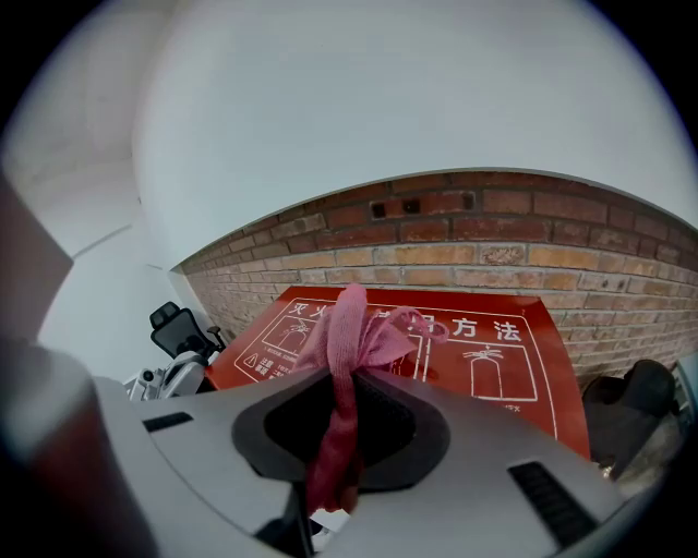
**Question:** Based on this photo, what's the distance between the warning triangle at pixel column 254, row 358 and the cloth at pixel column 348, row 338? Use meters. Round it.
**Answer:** 0.13 m

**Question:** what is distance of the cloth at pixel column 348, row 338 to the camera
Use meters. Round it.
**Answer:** 0.10 m

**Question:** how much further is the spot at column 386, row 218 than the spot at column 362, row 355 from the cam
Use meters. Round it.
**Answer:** 0.26 m

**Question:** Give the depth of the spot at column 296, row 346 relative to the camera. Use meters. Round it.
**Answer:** 0.16 m

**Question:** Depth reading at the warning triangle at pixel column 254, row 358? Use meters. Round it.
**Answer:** 0.16 m

